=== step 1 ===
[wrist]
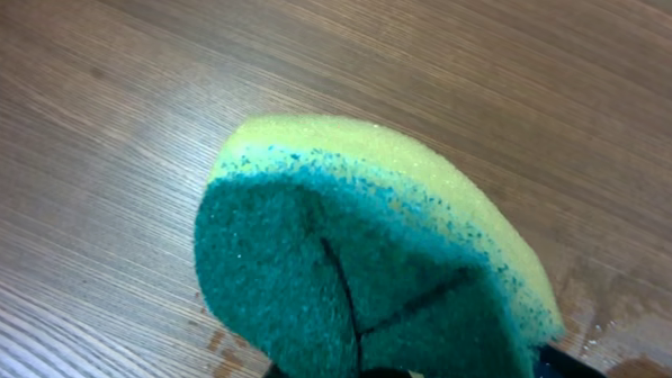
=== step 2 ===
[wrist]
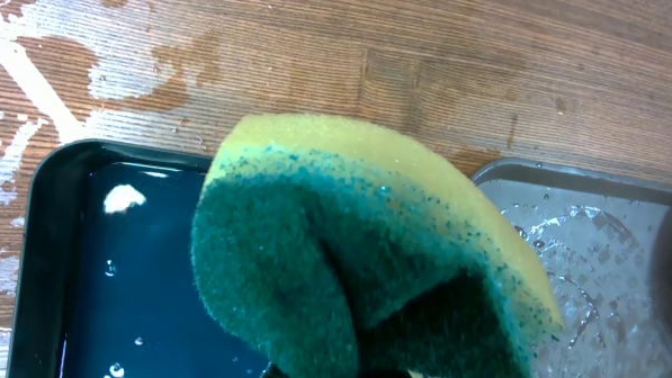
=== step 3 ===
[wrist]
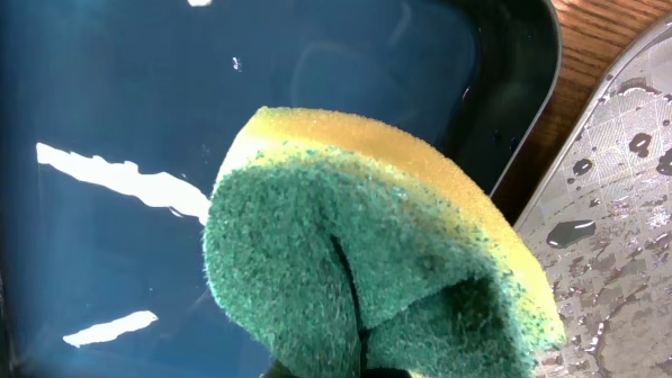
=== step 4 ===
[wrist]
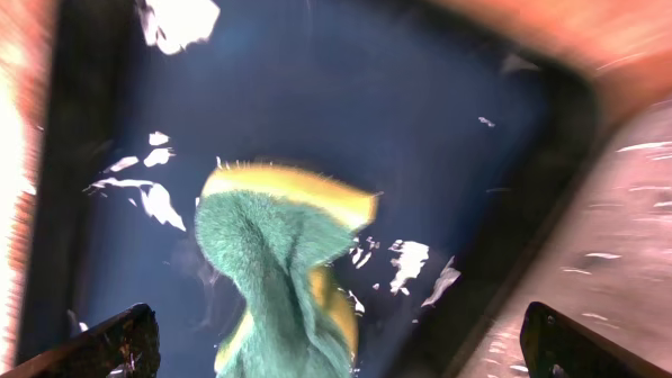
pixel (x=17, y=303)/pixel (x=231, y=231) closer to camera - Pixel (x=231, y=231).
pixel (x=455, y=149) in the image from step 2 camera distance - 250 millimeters.
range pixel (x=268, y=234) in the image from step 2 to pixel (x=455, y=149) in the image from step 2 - 213 millimeters.
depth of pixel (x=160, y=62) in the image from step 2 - 204 millimeters.
